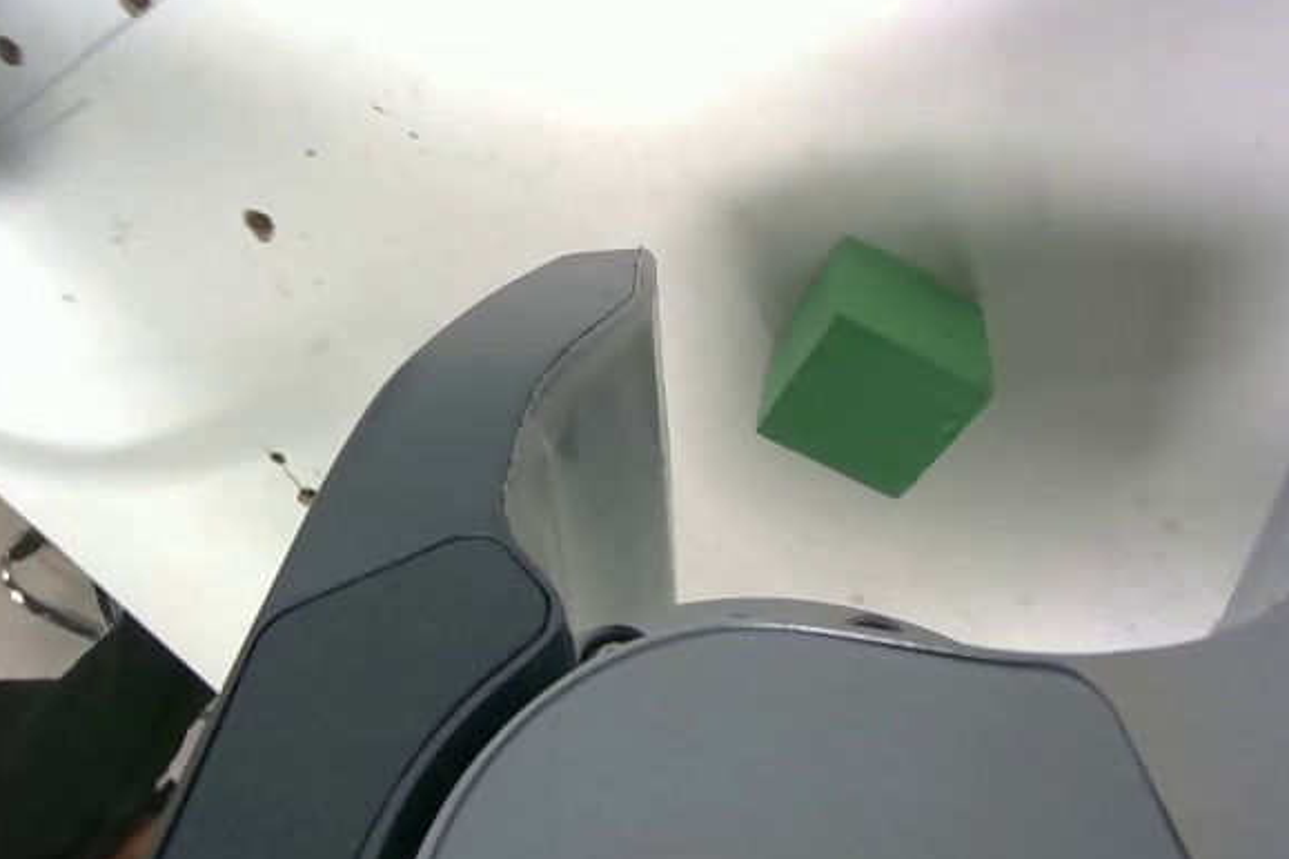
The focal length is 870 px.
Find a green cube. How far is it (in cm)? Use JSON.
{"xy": [880, 372], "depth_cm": 19.3}
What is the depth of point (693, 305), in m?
0.242
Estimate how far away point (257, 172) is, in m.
0.249
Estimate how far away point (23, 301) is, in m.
0.303
